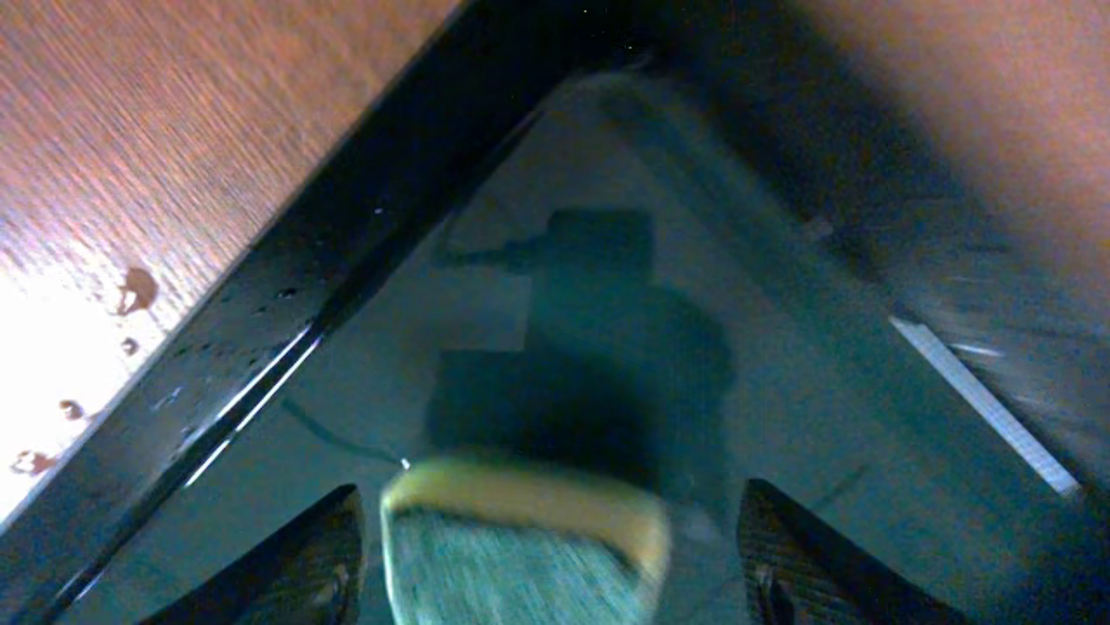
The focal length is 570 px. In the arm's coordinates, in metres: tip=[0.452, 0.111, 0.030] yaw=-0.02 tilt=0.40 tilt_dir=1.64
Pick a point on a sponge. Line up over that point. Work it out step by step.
Sponge: at (522, 547)
Where the gripper would land: (558, 449)
Offset right in the image ≈ -0.007 m
Offset up in the image ≈ -0.015 m
Image right, in the arm's axes = (cos(yaw), sin(yaw)) = (cos(-0.02), sin(-0.02)) = (1.000, -0.020)
Image up, in the arm's axes = (-sin(yaw), cos(yaw)) = (0.020, 1.000)
Move = offset right · image right + offset up · image up = -0.007 · (1.000, -0.020) + (-0.015) · (0.020, 1.000) = (-0.007, -0.015) m
Goal = tip + move = (0.452, 0.111) + (-0.007, -0.015) = (0.445, 0.096) m
Length of the move = √((-0.007)² + (-0.015)²) = 0.017 m
Lined up before the move (within 0.02 m)? 0.017 < 0.02, so yes
